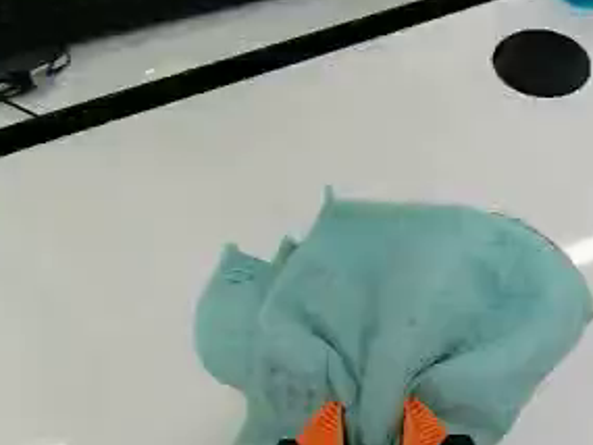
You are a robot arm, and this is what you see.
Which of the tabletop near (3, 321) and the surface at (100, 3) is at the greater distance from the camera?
the surface at (100, 3)
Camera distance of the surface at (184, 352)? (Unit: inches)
13.6 inches
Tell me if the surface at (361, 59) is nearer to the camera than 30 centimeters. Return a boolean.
false
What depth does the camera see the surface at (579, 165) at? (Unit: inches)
15.9 inches
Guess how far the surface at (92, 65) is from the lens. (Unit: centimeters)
52.9 centimeters
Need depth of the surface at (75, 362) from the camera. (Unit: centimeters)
35.3 centimeters
